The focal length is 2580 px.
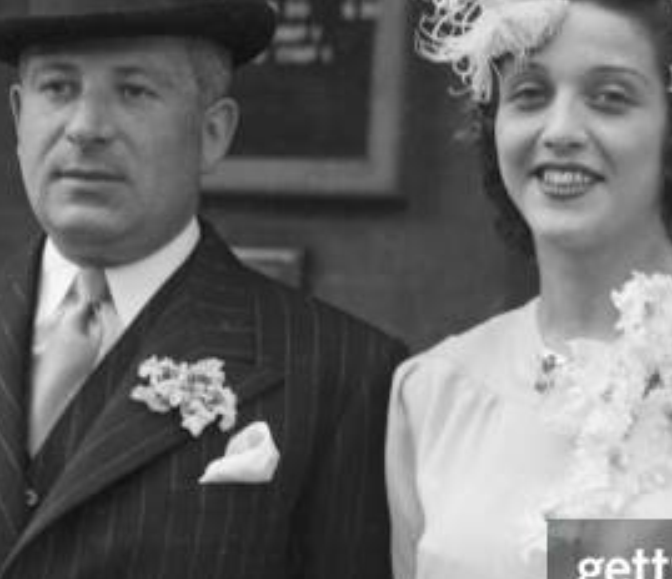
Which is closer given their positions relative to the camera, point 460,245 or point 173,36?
point 173,36

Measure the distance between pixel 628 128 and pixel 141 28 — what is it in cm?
73

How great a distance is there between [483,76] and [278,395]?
1.73 feet

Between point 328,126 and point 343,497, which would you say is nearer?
point 343,497

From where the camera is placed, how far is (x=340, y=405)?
3.63 m

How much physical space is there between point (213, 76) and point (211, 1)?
12cm

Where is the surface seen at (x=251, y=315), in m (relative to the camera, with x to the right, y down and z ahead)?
(-0.12, 0.04, 3.69)

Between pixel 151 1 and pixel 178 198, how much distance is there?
0.28 metres

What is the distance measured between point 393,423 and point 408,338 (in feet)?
4.06

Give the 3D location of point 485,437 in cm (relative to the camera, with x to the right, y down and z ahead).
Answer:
(20, 20, 344)

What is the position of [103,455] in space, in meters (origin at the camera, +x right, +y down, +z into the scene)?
(-0.31, 0.22, 3.48)

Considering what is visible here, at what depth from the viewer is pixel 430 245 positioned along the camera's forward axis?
4.80 meters

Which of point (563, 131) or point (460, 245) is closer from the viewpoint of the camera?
point (563, 131)

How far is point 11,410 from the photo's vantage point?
11.7 ft

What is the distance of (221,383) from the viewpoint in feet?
11.7

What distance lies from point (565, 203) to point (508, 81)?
0.65ft

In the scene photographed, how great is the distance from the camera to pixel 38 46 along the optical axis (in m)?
3.74

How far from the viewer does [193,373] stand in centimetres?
357

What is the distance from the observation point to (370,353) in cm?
369

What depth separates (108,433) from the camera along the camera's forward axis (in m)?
3.51

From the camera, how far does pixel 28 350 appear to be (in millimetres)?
3663
